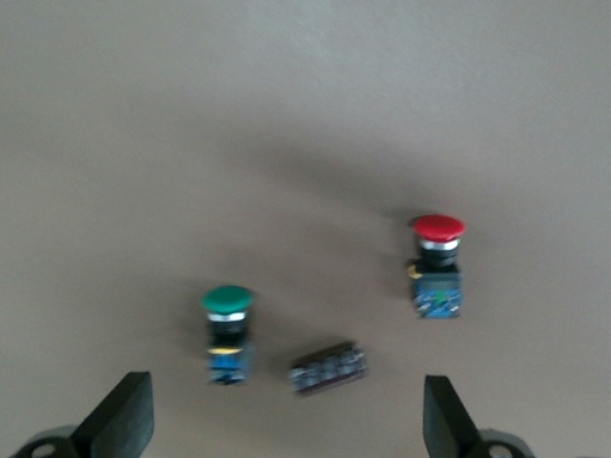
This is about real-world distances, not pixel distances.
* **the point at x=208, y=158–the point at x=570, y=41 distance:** 29cm
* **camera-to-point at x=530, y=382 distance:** 41cm
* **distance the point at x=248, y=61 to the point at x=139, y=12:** 9cm
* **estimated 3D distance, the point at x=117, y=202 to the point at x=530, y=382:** 40cm
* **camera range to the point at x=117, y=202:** 40cm
